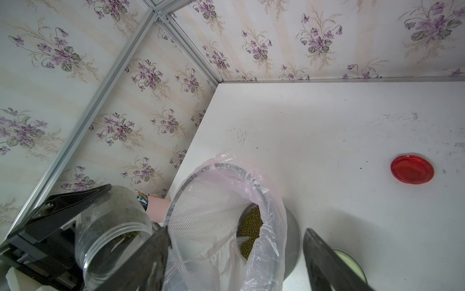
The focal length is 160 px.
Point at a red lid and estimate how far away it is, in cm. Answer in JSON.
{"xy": [412, 170], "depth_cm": 36.4}
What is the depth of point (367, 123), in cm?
44.7
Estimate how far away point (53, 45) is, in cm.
45.2
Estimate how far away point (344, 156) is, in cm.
44.5
